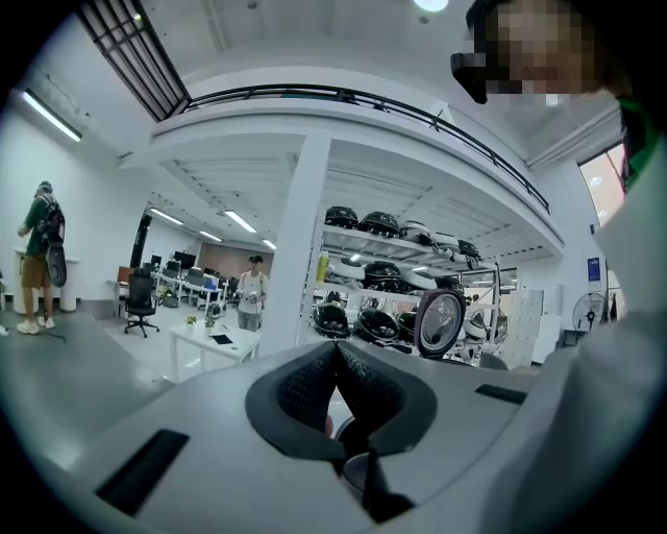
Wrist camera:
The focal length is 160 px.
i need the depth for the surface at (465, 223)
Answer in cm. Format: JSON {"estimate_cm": 244.7}
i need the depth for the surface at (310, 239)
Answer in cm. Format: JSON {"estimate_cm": 106.8}
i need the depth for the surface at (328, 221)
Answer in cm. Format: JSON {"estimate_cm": 116.9}
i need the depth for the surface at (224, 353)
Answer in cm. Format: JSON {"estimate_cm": 107.8}
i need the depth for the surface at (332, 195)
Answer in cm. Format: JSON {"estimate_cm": 254.7}
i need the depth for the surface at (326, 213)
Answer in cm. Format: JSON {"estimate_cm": 120.7}
